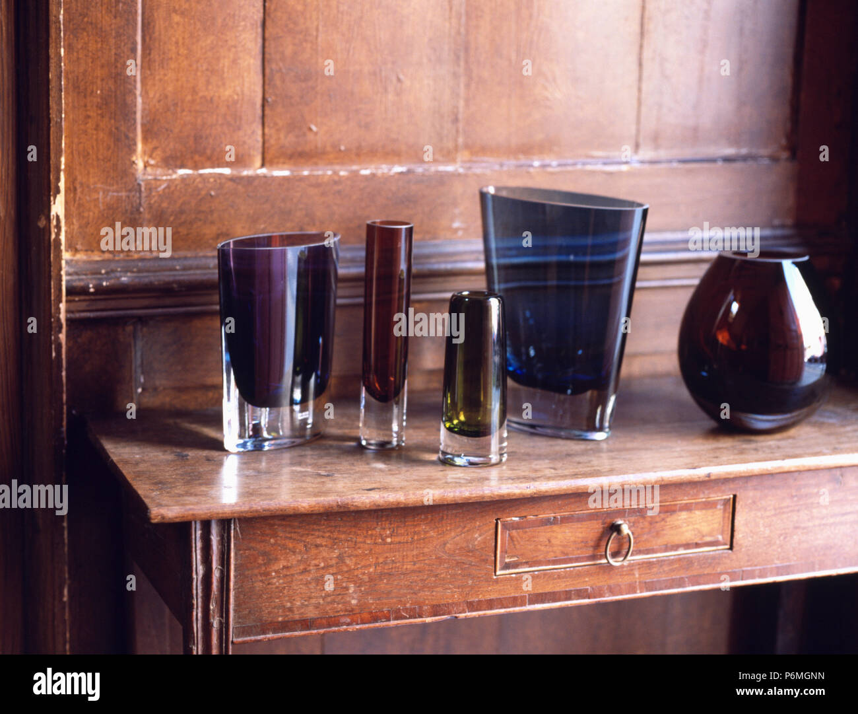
The spot at pixel column 406, row 515 appears at a camera distance of 1.3m.
The segment joining the drawer front panel near column 596, row 530 and the dark amber glass vase near column 385, row 334 has a length of 0.3m.
The real-world distance between the blue glass vase near column 562, row 301 and the spot at pixel column 406, row 515 is approximately 0.3m.
In the depth comparison of the spot at pixel column 852, row 372 and the drawer front panel near column 596, row 530, the closer one is the drawer front panel near column 596, row 530.
distance from the spot at pixel column 408, row 187 to the spot at pixel column 307, row 538 is roughly 0.4m
The blue glass vase near column 562, row 301 sits 1.4m from the camera.
From the viewpoint of this photo, the dark amber glass vase near column 385, row 334 is 1.4m away.
